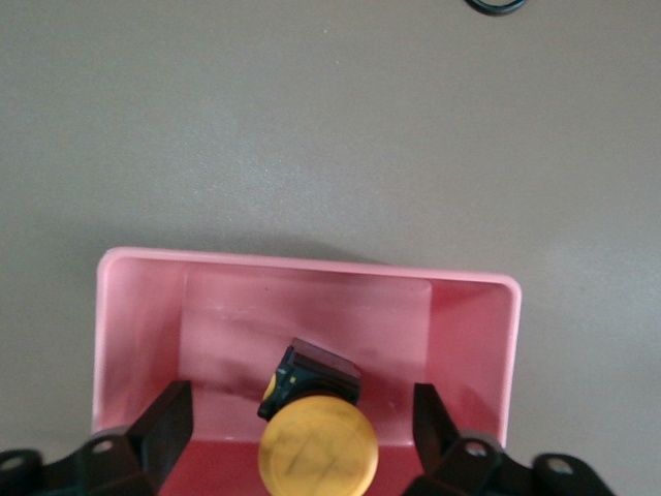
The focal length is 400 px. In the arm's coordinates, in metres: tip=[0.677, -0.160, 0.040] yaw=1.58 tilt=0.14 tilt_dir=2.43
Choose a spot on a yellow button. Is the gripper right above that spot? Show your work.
Yellow button: pixel (320, 444)
Spot straight below the gripper: (306, 395)
Offset right in the image ≈ 0.003 m
Offset up in the image ≈ -0.002 m
Image right, in the arm's axes = (cos(yaw), sin(yaw)) = (cos(1.58), sin(1.58)) = (-0.009, 1.000)
Image up, in the arm's axes = (-sin(yaw), cos(yaw)) = (-1.000, -0.009)
Move = offset right × image right + offset up × image up = 0.003 × (-0.009, 1.000) + (-0.002) × (-1.000, -0.009) = (0.002, 0.003) m
Goal = tip + move = (0.677, -0.160) + (0.002, 0.003) = (0.679, -0.157) m
Distance to move = √(0.002² + 0.003²) = 0.004 m
Lined up (within 0.02 m)? 0.004 < 0.02, so yes
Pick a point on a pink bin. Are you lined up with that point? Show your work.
Pink bin: pixel (212, 319)
Spot straight below the gripper: (306, 395)
Offset right in the image ≈ -0.046 m
Offset up in the image ≈ 0.024 m
Image right, in the arm's axes = (cos(yaw), sin(yaw)) = (cos(1.58), sin(1.58)) = (-0.009, 1.000)
Image up, in the arm's axes = (-sin(yaw), cos(yaw)) = (-1.000, -0.009)
Move = offset right × image right + offset up × image up = -0.046 × (-0.009, 1.000) + 0.024 × (-1.000, -0.009) = (-0.024, -0.046) m
Goal = tip + move = (0.677, -0.160) + (-0.024, -0.046) = (0.653, -0.206) m
Distance to move = √((-0.024)² + (-0.046)²) = 0.052 m
Lined up (within 0.02 m)? 0.052 ≥ 0.02, so no
